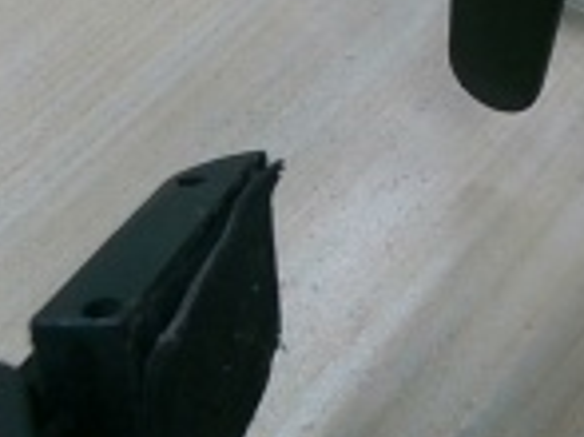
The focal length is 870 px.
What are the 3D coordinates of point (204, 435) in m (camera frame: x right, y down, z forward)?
(-0.007, 0.019, 0.080)

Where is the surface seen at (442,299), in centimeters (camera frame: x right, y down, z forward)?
(2.4, 1.3, 13.9)

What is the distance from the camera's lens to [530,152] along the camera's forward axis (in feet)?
0.48

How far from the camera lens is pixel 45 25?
6.99 inches

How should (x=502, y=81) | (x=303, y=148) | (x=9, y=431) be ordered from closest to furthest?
(x=9, y=431), (x=502, y=81), (x=303, y=148)

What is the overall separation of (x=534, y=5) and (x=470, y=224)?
43 millimetres

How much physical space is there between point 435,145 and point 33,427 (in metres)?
0.10

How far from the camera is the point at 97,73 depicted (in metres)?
0.17

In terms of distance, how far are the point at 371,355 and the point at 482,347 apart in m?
0.02

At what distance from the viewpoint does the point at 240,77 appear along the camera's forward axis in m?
0.17

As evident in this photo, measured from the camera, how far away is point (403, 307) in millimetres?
139

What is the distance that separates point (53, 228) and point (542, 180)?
83 mm

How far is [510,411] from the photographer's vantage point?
0.423 feet

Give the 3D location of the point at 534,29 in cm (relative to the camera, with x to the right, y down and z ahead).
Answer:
(3.4, -2.6, 11.5)

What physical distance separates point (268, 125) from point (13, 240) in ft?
0.15

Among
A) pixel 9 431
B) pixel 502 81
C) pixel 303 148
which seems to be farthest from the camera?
pixel 303 148

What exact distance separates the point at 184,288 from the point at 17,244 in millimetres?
87

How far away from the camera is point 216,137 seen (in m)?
0.16

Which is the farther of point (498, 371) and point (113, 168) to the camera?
point (113, 168)

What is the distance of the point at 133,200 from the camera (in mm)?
157

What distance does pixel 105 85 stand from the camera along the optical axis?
0.17m

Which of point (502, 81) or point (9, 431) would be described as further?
point (502, 81)
